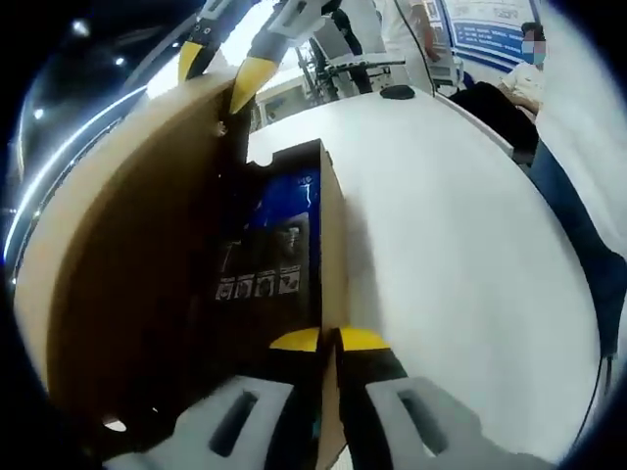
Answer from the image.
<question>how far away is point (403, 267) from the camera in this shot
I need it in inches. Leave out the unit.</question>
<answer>8.0</answer>
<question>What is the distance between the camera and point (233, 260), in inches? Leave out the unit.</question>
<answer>7.4</answer>
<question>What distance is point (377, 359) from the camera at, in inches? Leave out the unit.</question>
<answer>2.9</answer>
